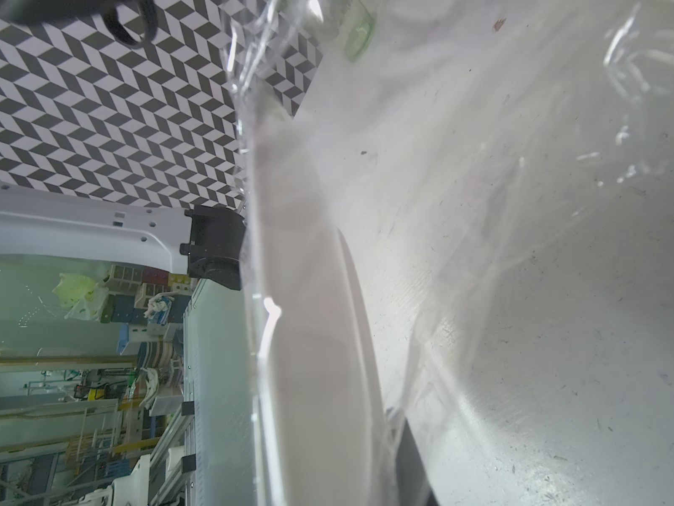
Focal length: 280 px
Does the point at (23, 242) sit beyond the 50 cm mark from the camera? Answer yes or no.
no
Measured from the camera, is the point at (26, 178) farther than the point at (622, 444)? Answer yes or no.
yes
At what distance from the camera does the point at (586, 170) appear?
18.6 cm
